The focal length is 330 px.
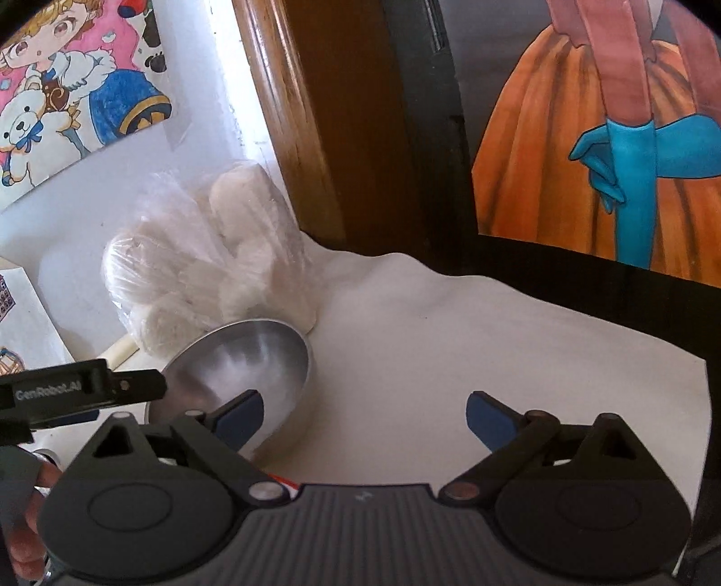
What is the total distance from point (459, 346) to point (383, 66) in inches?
17.04

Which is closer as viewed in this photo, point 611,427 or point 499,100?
point 611,427

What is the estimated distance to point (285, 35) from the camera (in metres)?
0.274

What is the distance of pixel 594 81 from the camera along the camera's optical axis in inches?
11.01

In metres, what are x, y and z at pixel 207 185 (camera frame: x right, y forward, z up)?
(-0.143, 0.264, 0.116)

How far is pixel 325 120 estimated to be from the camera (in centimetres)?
35.2

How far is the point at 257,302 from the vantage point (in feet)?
0.824

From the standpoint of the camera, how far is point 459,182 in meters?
0.518

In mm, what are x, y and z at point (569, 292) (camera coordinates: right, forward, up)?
(361, 511, 35)

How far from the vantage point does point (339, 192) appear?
0.400 m

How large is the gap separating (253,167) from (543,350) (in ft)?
1.001

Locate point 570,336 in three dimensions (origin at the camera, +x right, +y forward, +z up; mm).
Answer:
(162, 227, -18)

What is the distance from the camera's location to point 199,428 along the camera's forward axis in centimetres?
7.6

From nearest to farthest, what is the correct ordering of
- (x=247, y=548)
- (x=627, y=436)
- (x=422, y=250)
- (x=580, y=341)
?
(x=247, y=548) → (x=627, y=436) → (x=580, y=341) → (x=422, y=250)

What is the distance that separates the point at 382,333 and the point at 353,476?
126 millimetres

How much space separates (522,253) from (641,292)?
0.752 feet

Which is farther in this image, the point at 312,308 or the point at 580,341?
the point at 312,308

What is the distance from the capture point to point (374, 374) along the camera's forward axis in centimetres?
24.6

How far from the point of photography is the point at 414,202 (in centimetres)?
54.9

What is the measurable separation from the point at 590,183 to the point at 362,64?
367 mm

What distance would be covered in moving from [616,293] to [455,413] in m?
0.451

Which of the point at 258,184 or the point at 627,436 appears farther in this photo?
the point at 258,184

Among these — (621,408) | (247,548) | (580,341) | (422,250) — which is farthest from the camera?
(422,250)
